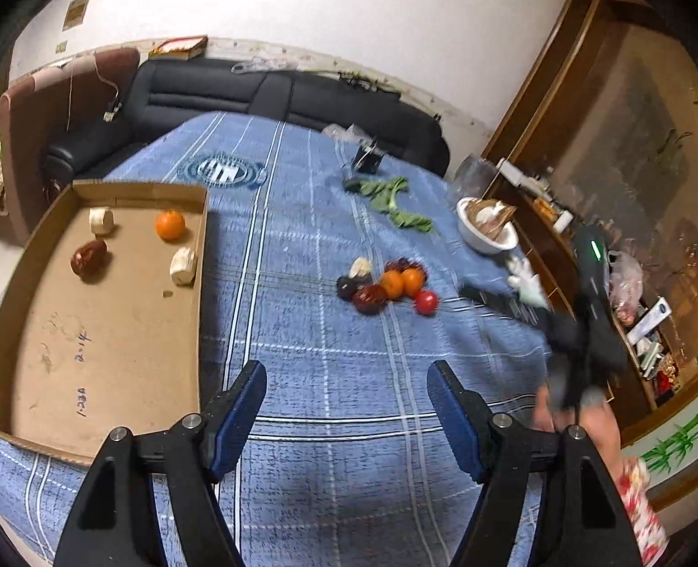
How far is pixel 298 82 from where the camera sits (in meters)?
1.08

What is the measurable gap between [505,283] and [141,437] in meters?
0.55

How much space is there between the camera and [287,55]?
1.10m

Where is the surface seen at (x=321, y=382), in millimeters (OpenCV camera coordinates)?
(-23, 85, 229)

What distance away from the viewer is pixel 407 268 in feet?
1.19

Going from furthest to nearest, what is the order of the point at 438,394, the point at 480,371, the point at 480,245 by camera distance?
the point at 480,245 → the point at 480,371 → the point at 438,394

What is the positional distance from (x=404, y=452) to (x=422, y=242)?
0.34m

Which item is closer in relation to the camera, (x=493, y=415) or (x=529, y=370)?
(x=493, y=415)

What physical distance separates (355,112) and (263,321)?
128.1cm

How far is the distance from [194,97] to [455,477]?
1636mm

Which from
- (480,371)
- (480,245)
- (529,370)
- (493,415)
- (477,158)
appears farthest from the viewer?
(477,158)

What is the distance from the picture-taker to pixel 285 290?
0.932ft

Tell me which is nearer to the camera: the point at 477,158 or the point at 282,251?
the point at 282,251

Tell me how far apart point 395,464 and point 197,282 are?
0.23m

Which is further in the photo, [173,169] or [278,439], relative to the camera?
[173,169]

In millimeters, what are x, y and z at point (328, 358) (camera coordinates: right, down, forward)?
(-19, 69, 247)

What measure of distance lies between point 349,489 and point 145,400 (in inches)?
6.60

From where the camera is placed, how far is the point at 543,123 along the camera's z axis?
90.1 centimetres

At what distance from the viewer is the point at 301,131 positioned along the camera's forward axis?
62.9 centimetres

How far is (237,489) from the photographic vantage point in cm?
14.0

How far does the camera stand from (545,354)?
378 mm

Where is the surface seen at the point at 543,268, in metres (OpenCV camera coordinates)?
(0.663, -0.056, 0.775)

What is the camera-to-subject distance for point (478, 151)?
1.52 m
